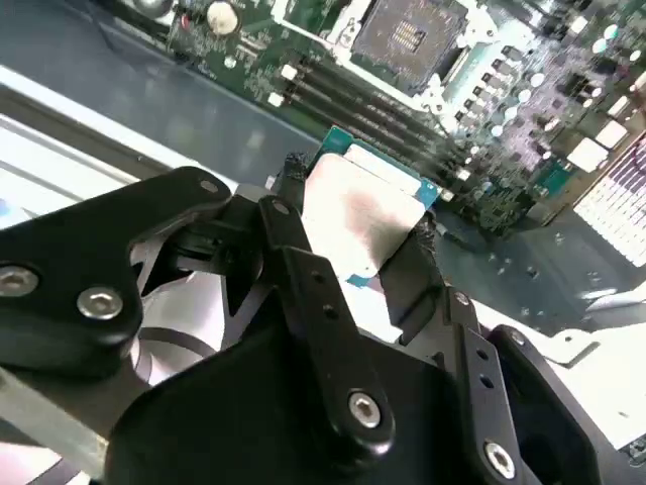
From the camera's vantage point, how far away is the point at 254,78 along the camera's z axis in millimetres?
305

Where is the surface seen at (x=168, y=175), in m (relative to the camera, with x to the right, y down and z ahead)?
(-0.039, -0.017, 0.102)

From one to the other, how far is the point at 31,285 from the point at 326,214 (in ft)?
0.316

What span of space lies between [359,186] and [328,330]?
0.074 meters

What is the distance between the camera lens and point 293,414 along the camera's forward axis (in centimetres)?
6.4

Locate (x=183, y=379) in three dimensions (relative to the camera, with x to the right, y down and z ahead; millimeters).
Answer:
(-22, 22, 62)

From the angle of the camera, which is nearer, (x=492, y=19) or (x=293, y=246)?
(x=293, y=246)

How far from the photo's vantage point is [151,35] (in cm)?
30.0

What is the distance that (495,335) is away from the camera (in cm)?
11.1

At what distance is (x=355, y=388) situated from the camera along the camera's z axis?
0.065 meters

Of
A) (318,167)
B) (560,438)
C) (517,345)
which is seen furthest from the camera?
(318,167)

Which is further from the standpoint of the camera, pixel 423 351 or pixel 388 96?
pixel 388 96

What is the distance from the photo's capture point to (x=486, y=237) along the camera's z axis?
0.357 m

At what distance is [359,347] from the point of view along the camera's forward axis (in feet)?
0.241

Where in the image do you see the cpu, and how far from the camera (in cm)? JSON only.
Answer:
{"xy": [364, 212], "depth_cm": 14.4}

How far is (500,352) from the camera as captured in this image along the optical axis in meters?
0.107

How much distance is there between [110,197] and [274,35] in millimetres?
246

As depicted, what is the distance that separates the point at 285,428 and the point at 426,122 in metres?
0.295
